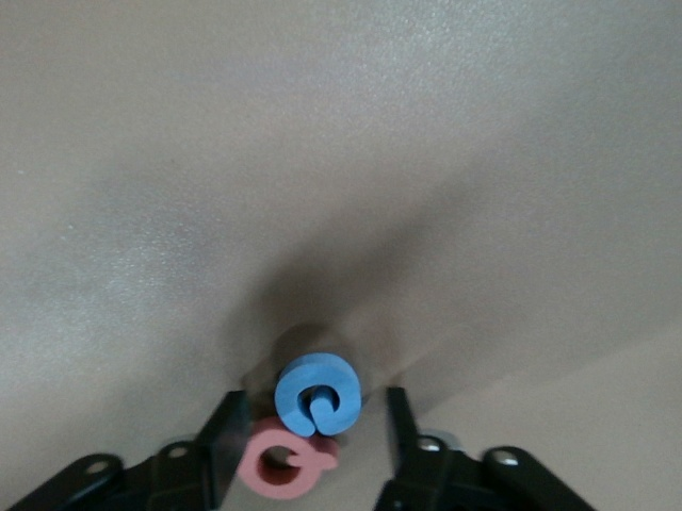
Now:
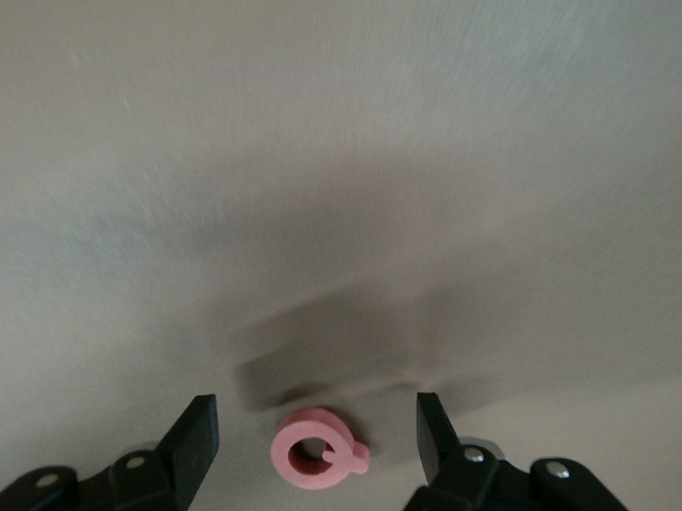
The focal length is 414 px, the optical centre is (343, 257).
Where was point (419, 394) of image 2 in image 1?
[388, 389]
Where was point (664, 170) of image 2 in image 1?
[572, 96]
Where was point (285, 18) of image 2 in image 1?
[147, 50]
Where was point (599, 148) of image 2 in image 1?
[499, 91]
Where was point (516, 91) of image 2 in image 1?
[397, 57]
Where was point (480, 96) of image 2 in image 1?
[362, 72]
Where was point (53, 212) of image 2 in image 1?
out of view
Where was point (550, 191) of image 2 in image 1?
[463, 148]
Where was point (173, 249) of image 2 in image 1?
[114, 304]
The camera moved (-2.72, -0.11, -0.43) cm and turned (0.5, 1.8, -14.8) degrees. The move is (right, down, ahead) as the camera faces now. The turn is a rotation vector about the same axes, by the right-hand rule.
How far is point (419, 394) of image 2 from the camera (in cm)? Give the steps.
In image 1: (388, 389)
Lens distortion: small
Without the rotation = (388, 389) rotated by (-0.5, -1.8, 14.8) degrees = (339, 398)
Parallax in x = 339 - 419 = -80 px
Pixels from centre = 339 - 343 = -4 px
Depth = (focal length * move right - pixels from centre * move ahead) / parallax = (414 * (-2.72) - (-4) * (-0.43)) / (-80) = (-1126.08 - 1.72) / (-80) = -1127.8 / (-80) = 14.1 cm
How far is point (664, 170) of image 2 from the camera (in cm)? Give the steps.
In image 1: (572, 96)
Lens distortion: small
Without the rotation = (572, 96) rotated by (-0.5, -1.8, 14.8) degrees = (587, 164)
Parallax in x = 587 - 664 = -77 px
Pixels from centre = 587 - 343 = 244 px
Depth = (focal length * move right - pixels from centre * move ahead) / parallax = (414 * (-2.72) - 244 * (-0.43)) / (-77) = (-1126.08 - (-104.92)) / (-77) = -1021.16 / (-77) = 13.3 cm
